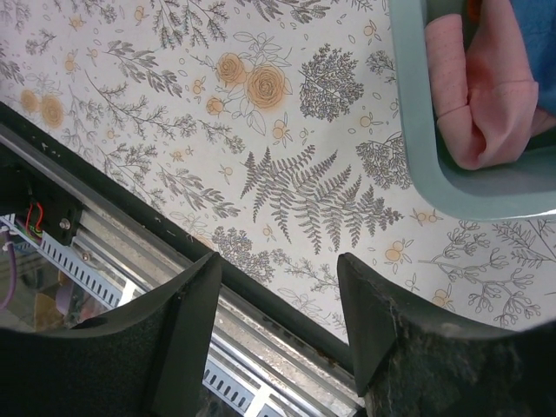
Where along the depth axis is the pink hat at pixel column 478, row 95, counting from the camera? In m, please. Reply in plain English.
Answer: The pink hat at pixel column 478, row 95 sits about 0.177 meters away.
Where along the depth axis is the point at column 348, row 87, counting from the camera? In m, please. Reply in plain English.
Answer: The point at column 348, row 87 sits about 0.292 meters away.
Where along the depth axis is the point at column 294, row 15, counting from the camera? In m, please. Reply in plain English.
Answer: The point at column 294, row 15 sits about 0.294 meters away.
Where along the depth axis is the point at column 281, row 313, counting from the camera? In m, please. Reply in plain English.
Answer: The point at column 281, row 313 sits about 0.376 meters away.
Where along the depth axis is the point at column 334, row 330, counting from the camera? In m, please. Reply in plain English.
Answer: The point at column 334, row 330 sits about 0.351 meters away.
